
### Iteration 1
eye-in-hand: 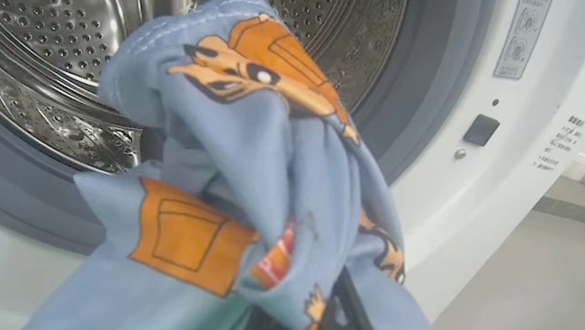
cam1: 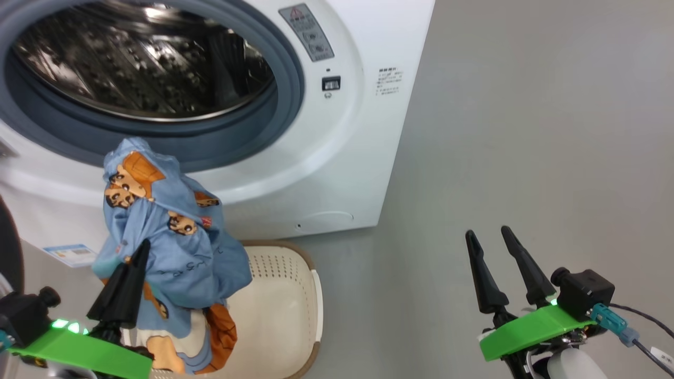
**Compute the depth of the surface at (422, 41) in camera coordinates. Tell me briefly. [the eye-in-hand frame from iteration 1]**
It's roughly 27.8 centimetres from the lens.


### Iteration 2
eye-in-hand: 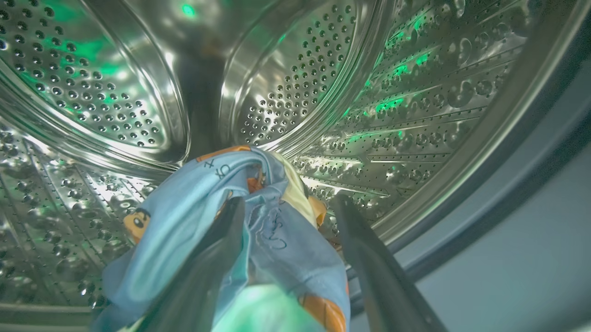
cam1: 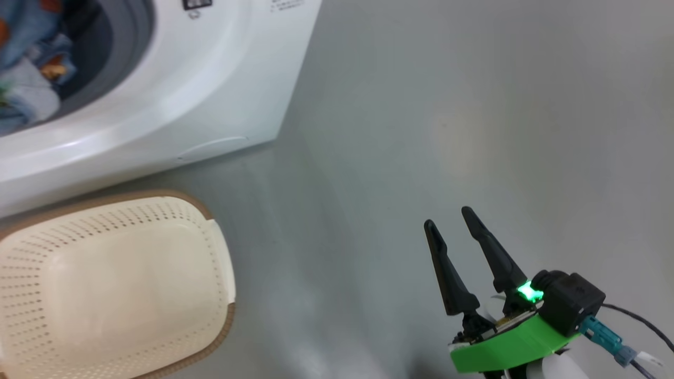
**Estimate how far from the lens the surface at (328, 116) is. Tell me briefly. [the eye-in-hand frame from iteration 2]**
Estimated at 33.2 centimetres.

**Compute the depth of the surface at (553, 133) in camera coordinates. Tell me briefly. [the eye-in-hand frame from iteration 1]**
It's 30.4 centimetres away.

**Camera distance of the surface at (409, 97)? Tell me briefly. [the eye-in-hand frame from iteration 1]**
29.0 centimetres or so.

